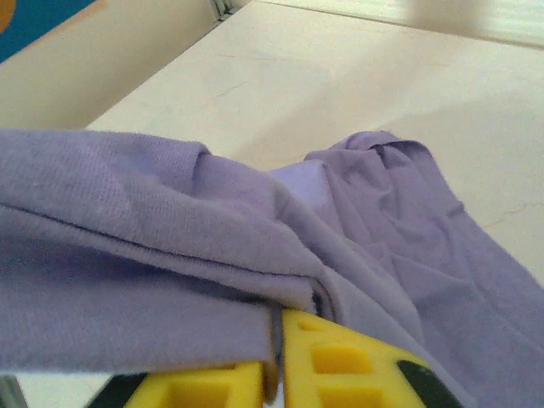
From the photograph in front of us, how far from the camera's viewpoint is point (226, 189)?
95mm

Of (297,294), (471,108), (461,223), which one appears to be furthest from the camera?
(471,108)

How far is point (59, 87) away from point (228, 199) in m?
0.674

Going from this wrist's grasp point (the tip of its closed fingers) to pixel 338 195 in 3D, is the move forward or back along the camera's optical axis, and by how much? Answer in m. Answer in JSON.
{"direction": "forward", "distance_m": 0.207}

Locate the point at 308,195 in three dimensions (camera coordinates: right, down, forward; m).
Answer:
(0.035, -0.008, 0.300)

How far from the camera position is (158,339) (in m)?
0.061

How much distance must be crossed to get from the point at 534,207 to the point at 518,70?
8.19 inches

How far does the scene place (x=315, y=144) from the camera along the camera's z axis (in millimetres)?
434

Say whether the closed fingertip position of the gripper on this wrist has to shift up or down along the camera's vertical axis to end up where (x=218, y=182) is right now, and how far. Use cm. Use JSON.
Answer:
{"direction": "up", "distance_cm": 4.0}

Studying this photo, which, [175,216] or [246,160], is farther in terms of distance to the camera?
[246,160]

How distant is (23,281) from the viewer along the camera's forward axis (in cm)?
6.1

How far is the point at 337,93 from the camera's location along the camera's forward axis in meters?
0.479

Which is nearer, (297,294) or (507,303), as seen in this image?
(297,294)

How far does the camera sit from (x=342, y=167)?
0.359 metres

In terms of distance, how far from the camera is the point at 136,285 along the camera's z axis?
0.227 ft

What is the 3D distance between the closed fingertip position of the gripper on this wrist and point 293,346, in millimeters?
24

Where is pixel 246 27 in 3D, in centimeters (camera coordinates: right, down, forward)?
(-4.7, -35.1, 66.0)

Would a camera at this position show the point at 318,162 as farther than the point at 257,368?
Yes

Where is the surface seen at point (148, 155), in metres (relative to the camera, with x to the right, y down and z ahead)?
(-0.030, -0.012, 0.083)

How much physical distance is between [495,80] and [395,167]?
198 mm

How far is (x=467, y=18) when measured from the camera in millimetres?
472

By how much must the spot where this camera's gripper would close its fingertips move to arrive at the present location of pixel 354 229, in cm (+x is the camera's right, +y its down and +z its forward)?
(7.2, -1.1, 19.9)

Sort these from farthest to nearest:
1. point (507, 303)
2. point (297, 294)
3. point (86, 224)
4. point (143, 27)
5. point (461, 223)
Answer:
point (143, 27), point (461, 223), point (507, 303), point (297, 294), point (86, 224)

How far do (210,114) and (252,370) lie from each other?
50.6 centimetres

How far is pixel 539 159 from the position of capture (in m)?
0.344

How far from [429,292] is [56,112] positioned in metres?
0.682

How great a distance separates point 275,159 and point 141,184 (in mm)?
373
